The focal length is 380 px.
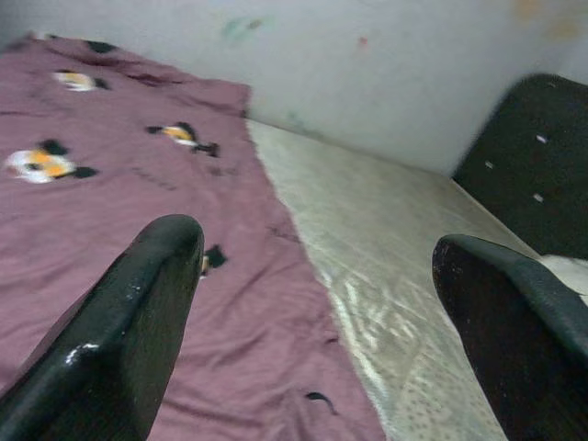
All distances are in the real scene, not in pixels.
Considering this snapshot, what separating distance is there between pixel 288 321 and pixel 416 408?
0.752 feet

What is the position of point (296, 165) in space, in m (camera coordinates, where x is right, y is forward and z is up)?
(0.001, 1.159, 0.170)

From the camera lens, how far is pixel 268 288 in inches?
24.14

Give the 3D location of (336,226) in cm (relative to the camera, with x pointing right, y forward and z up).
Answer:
(10.1, 92.9, -1.4)

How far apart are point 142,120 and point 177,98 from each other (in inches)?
8.94

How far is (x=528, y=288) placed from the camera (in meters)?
0.068

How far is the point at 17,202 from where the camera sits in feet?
1.863

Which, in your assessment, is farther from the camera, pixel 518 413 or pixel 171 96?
pixel 171 96

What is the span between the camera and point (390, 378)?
1.918 ft

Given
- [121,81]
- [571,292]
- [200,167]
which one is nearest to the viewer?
[571,292]

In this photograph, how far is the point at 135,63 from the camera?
3.693ft

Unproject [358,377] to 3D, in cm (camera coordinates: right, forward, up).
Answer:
(9.5, 56.3, -23.5)

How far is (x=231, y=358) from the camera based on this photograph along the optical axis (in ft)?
1.571

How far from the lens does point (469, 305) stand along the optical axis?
0.085 m

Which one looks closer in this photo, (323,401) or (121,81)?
(323,401)

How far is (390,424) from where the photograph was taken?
0.514 metres

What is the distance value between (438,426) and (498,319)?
56.9cm

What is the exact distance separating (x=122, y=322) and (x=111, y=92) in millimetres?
1111

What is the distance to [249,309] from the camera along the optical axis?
56.0 cm

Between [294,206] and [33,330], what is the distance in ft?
2.000

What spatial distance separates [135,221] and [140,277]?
616 mm

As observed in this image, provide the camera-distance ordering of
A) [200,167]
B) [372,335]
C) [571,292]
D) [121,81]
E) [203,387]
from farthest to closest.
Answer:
[121,81] → [200,167] → [372,335] → [203,387] → [571,292]
